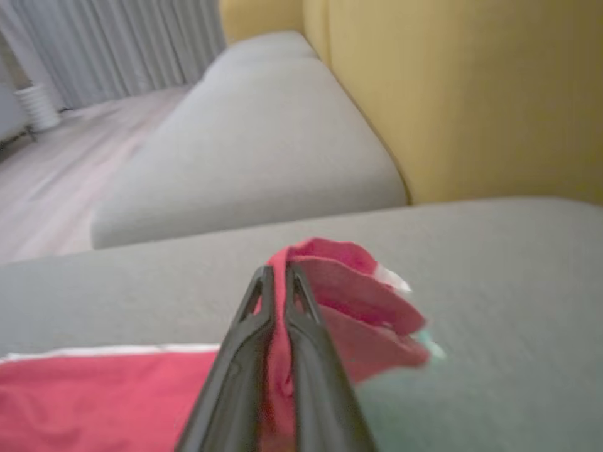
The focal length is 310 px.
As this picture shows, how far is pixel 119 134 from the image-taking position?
2189 mm

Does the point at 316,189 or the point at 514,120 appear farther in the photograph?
the point at 316,189

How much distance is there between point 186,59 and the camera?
3.238 m

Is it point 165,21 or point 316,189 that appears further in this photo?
point 165,21

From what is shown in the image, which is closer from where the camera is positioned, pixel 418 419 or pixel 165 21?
pixel 418 419

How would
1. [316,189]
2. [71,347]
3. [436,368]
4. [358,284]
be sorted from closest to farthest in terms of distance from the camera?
[358,284] < [436,368] < [71,347] < [316,189]

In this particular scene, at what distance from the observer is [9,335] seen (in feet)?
0.843

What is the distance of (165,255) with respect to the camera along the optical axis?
0.337 meters

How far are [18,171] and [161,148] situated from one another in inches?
79.87

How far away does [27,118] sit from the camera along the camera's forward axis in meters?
2.421

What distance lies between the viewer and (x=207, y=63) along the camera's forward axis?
3.276 metres

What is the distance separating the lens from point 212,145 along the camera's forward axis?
2.049 feet

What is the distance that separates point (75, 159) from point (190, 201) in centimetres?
193.8

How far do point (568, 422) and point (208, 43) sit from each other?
3.750 metres

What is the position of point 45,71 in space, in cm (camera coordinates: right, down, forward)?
(-270.9, -164.9, 311.2)

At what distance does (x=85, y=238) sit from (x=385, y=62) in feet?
3.869

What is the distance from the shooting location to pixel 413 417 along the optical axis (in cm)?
17.6

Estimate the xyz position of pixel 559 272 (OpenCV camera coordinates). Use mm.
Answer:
(209, 38, 261)

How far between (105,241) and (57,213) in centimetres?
115.6

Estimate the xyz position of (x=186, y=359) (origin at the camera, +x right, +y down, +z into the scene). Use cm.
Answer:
(-7.5, 8.7, 18.9)

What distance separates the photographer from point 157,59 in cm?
321.2

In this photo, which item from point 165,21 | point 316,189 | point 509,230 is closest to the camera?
point 509,230

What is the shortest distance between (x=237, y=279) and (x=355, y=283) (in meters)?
0.177
